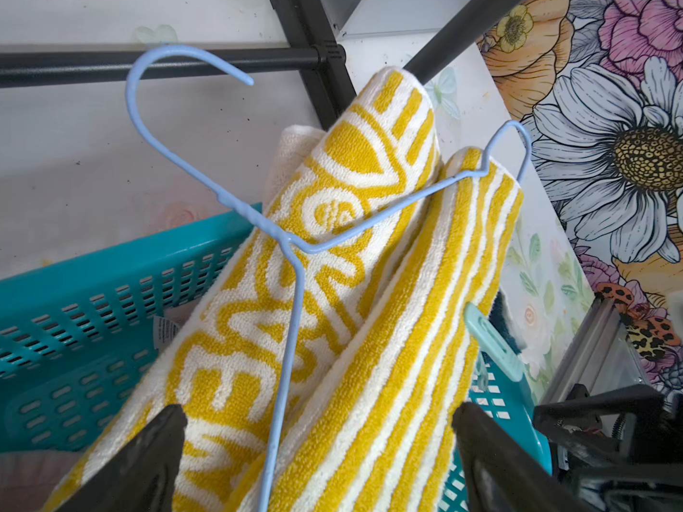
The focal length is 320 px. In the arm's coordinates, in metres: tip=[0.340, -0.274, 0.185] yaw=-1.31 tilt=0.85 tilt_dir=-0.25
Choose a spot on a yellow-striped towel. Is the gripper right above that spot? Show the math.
Yellow-striped towel: pixel (387, 349)
Spot straight below the gripper: (274, 397)
Error right in the picture ~ 0.047 m
Error up in the picture ~ 0.016 m
Picture right, in the arm's axes = (cos(yaw), sin(yaw)) = (cos(-1.31), sin(-1.31)) = (0.258, -0.966)
Picture up, in the arm's axes = (-sin(yaw), cos(yaw)) = (0.966, 0.258)
Move = error right * picture right + error up * picture up = 0.047 * (0.258, -0.966) + 0.016 * (0.966, 0.258) = (0.028, -0.041) m
Target = tip + move = (0.340, -0.274) + (0.028, -0.041) = (0.368, -0.315) m
Distance to move = sqrt(0.028**2 + (-0.041)**2) = 0.050 m
Lined up (within 0.02 m)? 0.050 >= 0.02, so no
